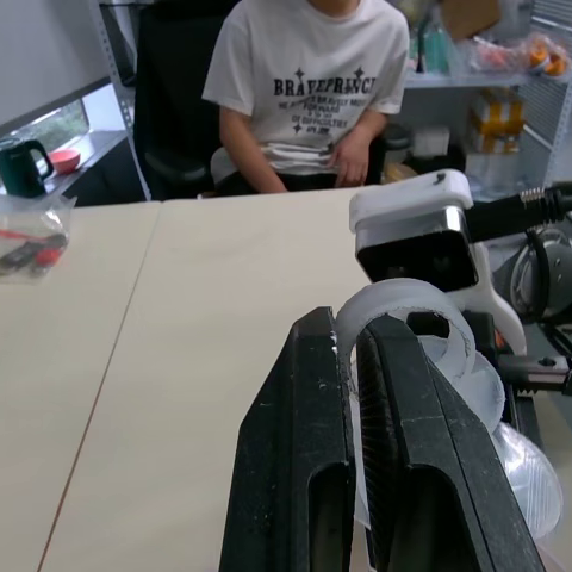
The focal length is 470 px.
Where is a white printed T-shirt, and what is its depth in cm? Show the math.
Position in the image: (311, 84)
Opposite edges: (205, 87), (403, 87)
Apparent span = 403 - 205 = 198 px
Actual span ~ 47.6 cm
Depth = focal length * actual span / apparent span = 470 * 47.6 / 198 = 113.0 cm
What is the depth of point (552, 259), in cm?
27.6
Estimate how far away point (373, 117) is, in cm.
112.8
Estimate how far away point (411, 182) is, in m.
0.187
